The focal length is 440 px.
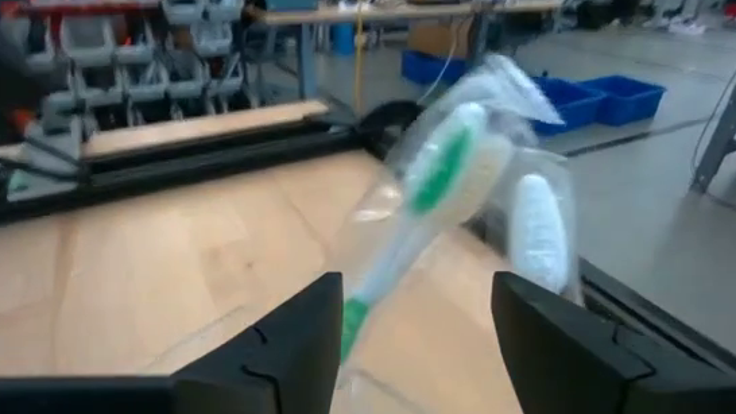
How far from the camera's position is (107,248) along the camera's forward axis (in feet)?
1.118

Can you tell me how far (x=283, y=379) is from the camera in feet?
0.197

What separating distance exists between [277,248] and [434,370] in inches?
6.25

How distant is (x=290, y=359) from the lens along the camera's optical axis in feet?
0.207

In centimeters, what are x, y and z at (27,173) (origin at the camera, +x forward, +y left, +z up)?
(38.3, 29.9, 2.9)

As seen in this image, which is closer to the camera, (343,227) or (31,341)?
(31,341)

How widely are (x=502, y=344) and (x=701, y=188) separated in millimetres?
2739

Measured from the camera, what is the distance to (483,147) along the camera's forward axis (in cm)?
12.0

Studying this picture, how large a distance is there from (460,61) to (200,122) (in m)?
2.846

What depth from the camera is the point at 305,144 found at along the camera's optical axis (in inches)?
18.69

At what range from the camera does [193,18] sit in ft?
5.781

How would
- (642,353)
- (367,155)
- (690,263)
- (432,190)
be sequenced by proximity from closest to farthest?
(642,353) < (432,190) < (367,155) < (690,263)

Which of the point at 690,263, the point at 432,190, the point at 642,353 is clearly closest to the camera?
the point at 642,353

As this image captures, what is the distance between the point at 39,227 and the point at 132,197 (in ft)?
0.245

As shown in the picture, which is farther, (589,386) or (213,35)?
(213,35)

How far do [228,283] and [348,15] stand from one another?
1.828 m

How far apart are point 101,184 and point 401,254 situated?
364 millimetres

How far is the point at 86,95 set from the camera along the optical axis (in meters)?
1.705

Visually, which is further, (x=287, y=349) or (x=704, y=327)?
(x=704, y=327)

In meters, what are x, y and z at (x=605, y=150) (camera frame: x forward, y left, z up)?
(2.686, -1.493, 0.354)

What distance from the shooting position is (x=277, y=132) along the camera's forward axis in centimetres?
49.7

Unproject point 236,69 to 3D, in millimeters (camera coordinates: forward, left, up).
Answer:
(1962, 589, 616)

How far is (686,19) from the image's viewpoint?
503.2cm
